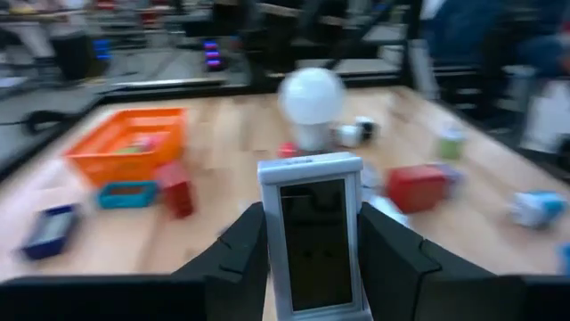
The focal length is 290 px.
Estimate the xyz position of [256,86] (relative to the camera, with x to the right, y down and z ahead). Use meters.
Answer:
(-0.076, -0.183, 0.695)

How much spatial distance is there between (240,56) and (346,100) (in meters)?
0.261

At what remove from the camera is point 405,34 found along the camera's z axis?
2.141 feet

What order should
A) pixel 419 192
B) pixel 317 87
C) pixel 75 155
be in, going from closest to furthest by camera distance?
1. pixel 317 87
2. pixel 419 192
3. pixel 75 155

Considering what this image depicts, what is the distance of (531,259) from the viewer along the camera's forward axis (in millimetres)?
254

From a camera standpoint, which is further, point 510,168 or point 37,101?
point 37,101

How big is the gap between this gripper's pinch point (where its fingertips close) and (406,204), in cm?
23.2

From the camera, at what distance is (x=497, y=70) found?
0.713 metres

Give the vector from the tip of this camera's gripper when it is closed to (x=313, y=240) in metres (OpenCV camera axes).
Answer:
(-0.002, 0.005, -0.019)

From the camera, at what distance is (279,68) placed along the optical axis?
27.98 inches

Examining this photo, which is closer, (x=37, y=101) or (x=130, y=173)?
(x=130, y=173)

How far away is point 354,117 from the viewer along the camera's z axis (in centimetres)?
55.6

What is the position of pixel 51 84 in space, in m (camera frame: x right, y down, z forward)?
(-2.864, -0.956, 3.459)

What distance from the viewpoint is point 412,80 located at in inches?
26.91

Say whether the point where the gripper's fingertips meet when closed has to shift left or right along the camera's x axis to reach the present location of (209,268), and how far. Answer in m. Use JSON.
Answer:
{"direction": "left", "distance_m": 0.026}

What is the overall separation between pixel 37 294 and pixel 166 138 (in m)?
0.383

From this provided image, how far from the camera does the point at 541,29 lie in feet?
2.137

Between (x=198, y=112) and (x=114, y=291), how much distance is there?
607 mm

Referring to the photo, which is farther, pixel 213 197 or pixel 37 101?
pixel 37 101

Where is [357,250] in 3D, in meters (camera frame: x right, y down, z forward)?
(0.023, 0.028, 0.093)

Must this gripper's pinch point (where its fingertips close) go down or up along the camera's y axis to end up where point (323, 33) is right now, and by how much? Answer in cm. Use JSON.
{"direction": "up", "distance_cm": 20.1}

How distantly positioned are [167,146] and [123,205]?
0.097 metres

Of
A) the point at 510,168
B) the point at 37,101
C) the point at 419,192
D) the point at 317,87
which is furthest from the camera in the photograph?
the point at 37,101

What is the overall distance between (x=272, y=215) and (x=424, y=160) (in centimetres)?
37.5

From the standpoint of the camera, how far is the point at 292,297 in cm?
9.2

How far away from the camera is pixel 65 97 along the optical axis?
10.182 feet

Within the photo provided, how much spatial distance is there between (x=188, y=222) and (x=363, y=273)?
264 mm
